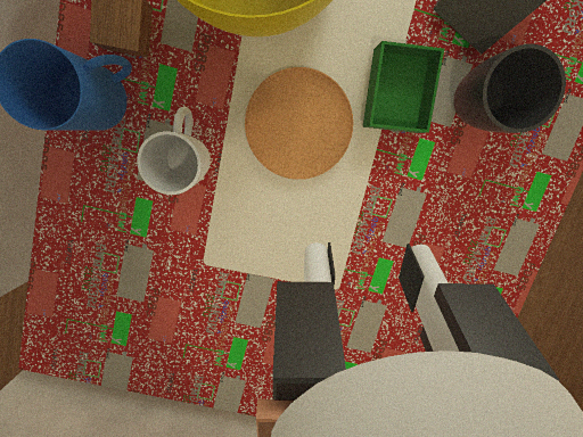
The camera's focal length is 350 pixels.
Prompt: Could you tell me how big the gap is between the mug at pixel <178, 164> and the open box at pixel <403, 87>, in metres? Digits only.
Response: 0.215

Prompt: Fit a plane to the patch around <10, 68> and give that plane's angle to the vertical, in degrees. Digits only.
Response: 1

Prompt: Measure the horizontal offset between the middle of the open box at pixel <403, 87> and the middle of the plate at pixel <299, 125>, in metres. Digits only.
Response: 0.142

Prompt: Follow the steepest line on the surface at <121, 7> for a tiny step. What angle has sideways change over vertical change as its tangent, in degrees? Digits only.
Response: 90

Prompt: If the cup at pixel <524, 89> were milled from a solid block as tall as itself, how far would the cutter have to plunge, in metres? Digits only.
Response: 0.089

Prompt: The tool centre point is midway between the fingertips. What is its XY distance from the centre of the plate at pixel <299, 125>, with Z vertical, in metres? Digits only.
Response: 0.072

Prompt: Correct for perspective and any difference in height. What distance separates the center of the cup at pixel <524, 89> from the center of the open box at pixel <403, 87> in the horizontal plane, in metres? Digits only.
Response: 0.120

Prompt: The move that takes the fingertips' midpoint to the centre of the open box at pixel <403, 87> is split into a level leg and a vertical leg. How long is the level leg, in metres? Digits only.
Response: 0.170

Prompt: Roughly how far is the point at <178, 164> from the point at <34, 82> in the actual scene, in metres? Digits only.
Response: 0.186

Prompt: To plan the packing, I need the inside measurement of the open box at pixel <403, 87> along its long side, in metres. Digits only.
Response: 0.096

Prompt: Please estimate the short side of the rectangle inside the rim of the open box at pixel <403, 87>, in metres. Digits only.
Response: 0.073

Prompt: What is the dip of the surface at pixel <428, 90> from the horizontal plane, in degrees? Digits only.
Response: 88

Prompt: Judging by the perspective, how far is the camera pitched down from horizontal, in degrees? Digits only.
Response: 77

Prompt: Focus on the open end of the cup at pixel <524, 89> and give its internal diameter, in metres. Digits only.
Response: 0.087

